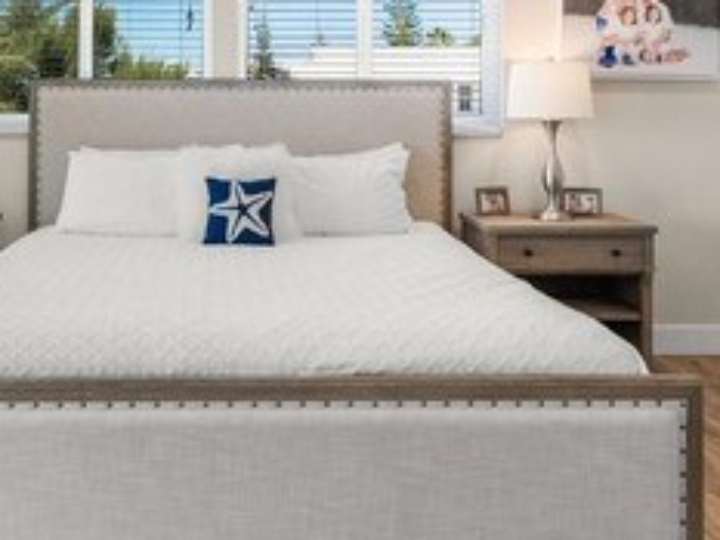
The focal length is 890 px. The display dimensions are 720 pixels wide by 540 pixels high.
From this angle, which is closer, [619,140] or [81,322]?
[81,322]

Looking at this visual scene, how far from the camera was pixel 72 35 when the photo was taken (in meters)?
4.25

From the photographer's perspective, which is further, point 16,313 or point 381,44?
point 381,44

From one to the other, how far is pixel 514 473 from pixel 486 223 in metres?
2.17

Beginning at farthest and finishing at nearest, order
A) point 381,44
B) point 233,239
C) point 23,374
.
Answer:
point 381,44 > point 233,239 > point 23,374

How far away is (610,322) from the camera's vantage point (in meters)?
4.40

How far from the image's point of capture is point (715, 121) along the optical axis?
473 centimetres

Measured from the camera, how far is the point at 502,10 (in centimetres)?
451

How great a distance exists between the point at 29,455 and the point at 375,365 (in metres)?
0.82

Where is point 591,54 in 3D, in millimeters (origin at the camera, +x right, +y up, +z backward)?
(1140, 1109, -4582)

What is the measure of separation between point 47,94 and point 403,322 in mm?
2660

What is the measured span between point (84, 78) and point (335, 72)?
1274 millimetres

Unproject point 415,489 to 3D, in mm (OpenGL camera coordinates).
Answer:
(107, -481, -2162)

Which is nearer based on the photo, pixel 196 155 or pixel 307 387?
pixel 307 387

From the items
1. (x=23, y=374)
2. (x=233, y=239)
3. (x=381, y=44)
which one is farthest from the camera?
(x=381, y=44)

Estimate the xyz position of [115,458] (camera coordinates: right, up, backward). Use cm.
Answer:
(-57, -42, -206)

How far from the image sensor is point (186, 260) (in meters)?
3.04

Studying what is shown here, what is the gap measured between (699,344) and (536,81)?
162 cm

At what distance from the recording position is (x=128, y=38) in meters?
4.29

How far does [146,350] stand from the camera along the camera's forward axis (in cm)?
211

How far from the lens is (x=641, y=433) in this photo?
87.4 inches

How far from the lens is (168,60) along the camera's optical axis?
14.2 feet

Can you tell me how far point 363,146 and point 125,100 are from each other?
1189 mm
